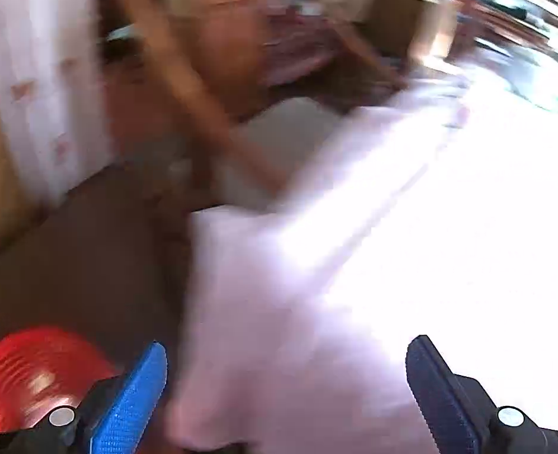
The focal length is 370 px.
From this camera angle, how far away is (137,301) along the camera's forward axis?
105.2cm

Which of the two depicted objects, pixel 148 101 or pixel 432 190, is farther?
pixel 148 101

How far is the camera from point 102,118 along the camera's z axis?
1455 millimetres

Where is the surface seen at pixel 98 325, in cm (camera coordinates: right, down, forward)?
(-54.7, 29.0, 97.6)

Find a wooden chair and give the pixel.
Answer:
[179,63]

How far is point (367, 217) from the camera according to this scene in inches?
8.99

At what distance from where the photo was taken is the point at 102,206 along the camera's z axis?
1344 millimetres

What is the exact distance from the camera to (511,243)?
0.811ft

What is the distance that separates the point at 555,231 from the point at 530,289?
10.8cm

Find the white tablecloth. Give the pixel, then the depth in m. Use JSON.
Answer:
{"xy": [464, 282], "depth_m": 0.205}

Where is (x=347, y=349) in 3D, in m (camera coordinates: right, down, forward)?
(0.034, 0.060, 0.172)

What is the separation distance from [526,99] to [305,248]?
575mm

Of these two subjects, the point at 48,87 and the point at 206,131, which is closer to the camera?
the point at 206,131

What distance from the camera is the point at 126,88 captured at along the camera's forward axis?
2.152m

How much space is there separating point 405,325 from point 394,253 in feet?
0.156

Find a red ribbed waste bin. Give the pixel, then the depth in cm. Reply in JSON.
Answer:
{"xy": [40, 389], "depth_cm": 35.5}

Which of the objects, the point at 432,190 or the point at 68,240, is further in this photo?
the point at 68,240

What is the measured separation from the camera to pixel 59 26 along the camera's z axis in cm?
102.4

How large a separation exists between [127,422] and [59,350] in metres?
0.345

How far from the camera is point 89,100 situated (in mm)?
1342
